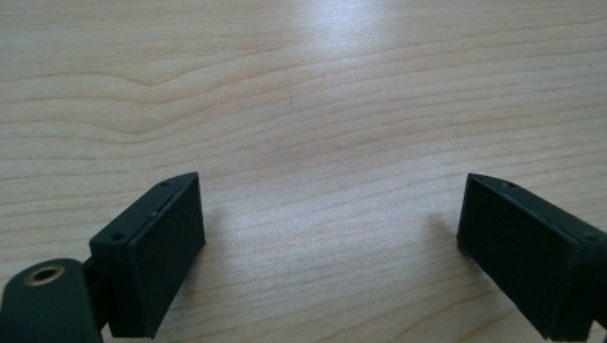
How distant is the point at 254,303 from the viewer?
0.093 meters

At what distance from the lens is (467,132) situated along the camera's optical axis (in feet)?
0.398

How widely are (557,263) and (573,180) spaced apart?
0.237ft

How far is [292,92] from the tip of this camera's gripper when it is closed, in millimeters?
46

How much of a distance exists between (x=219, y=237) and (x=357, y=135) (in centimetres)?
6.3

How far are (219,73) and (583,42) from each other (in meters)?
0.168

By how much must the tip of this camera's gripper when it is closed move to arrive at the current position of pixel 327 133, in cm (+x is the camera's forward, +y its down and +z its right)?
(0.7, -2.2, -0.1)

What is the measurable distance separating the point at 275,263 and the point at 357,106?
70 millimetres

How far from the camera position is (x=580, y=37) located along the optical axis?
146 mm

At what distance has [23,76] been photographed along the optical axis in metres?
0.133

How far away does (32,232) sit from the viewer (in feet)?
0.335

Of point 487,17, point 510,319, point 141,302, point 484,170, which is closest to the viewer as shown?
point 141,302

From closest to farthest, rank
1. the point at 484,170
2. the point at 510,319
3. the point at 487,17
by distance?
1. the point at 510,319
2. the point at 484,170
3. the point at 487,17

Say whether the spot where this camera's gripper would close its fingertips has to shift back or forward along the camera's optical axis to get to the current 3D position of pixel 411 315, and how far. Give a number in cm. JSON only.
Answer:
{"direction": "back", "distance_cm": 2.2}

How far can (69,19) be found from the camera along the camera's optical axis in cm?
15.0

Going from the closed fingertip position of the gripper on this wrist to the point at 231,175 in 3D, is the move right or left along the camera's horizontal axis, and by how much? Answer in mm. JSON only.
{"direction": "left", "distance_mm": 36}

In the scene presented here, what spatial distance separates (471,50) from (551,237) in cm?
11.0

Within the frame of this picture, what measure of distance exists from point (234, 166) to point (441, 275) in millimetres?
78

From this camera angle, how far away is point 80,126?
12.2cm

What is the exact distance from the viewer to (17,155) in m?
0.115

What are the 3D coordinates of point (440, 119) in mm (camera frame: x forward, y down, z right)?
(124, -21, 55)

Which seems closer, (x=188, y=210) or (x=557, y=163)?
(x=188, y=210)

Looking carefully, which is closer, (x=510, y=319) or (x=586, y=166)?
(x=510, y=319)

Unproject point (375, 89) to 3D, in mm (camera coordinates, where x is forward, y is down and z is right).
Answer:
(131, -35, 30)

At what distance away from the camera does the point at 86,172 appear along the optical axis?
112 millimetres

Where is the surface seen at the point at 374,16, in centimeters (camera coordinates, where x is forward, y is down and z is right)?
(15.2, -7.6, 3.5)

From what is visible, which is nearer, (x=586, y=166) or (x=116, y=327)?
(x=116, y=327)
